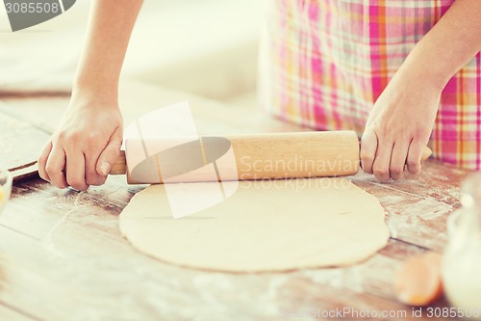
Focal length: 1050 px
Give me a length estimate for the rolled dough. I need it in centimetres. No need to be exact. Tell me briefly.
Roughly 26 cm.
How far off is the rolled dough from whoever took this picture, in centimetres? No need to be exact. Tell me briefly.
Somewhere near 104 cm.
